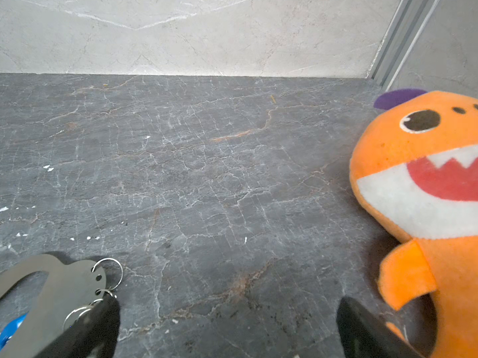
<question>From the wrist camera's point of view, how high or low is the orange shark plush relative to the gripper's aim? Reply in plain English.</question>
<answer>Seen from the wrist camera, the orange shark plush sits off the gripper axis vertically, at 23 millimetres up.</answer>
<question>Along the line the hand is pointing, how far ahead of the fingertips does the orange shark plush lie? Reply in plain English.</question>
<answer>The along-axis distance from the fingertips to the orange shark plush works out to 67 millimetres.</answer>
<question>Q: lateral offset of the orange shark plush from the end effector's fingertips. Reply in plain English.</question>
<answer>For the fingers to line up with the orange shark plush, the hand should shift 146 millimetres to the right.</answer>
